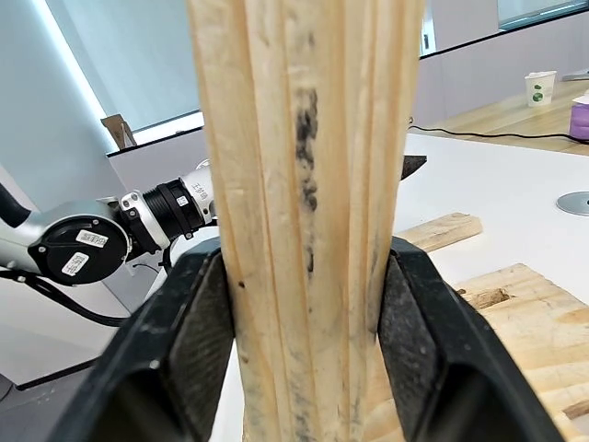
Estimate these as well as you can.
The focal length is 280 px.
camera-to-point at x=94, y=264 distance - 0.266 meters
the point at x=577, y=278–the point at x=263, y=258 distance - 0.306 meters
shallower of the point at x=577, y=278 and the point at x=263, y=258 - the point at x=263, y=258
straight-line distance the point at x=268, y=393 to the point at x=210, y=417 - 0.024 meters
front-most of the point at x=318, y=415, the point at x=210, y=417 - the point at x=210, y=417
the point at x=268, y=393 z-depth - 0.087 meters
